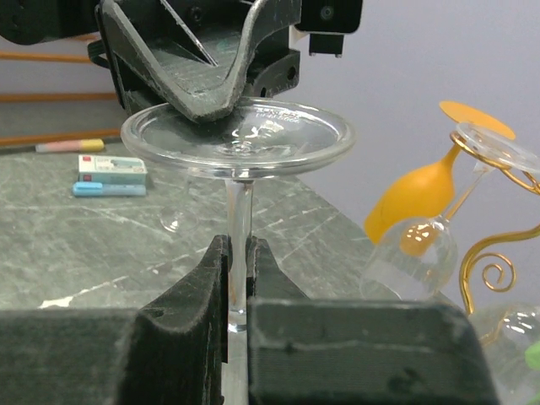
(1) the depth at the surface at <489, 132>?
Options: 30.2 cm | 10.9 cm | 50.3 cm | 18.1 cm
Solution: 30.2 cm
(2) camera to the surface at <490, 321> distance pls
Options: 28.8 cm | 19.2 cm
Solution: 28.8 cm
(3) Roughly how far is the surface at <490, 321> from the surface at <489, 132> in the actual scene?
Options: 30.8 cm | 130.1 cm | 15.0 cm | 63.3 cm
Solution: 15.0 cm
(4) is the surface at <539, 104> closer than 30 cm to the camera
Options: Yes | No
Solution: No
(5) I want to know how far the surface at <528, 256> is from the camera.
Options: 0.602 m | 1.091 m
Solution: 0.602 m
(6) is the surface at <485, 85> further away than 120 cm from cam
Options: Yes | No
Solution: No
